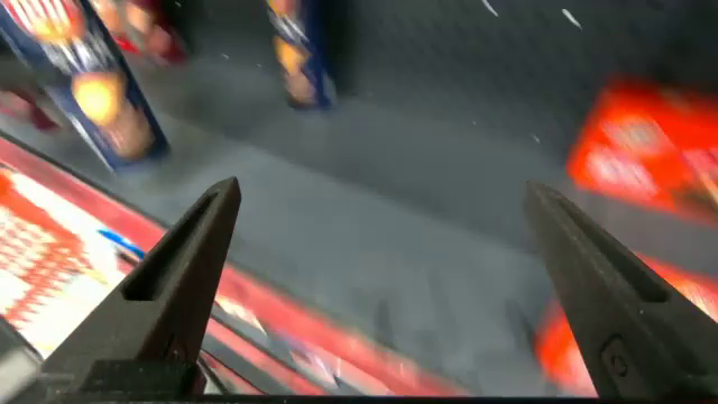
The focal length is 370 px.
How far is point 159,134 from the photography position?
0.42 m

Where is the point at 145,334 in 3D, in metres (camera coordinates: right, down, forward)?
(-0.039, 0.025, 0.067)

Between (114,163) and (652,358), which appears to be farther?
(114,163)

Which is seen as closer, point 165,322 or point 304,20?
point 165,322

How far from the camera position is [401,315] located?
0.992ft

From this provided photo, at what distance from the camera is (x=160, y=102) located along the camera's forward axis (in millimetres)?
522

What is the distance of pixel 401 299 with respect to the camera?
31.1 centimetres

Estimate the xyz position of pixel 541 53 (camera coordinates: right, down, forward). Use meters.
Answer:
(0.187, -0.150, 0.369)

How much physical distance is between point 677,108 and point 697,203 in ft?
0.29

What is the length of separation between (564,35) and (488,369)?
0.31m

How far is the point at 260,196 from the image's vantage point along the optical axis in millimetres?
395

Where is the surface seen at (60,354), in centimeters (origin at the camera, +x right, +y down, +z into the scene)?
(-5.1, 2.6, 6.3)

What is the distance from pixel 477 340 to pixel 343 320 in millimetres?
107

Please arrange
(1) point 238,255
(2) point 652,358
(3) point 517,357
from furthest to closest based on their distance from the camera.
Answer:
(1) point 238,255 > (3) point 517,357 > (2) point 652,358

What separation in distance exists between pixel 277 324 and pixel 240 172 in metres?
0.18

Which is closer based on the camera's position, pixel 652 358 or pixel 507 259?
pixel 652 358

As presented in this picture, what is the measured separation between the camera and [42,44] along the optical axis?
0.31m

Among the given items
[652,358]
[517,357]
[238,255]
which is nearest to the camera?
[652,358]

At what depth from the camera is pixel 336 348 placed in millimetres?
312

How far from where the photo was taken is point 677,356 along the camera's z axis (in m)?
0.07

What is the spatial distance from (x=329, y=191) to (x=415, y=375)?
198 millimetres

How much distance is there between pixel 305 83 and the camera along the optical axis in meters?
0.46

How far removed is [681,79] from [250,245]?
425mm
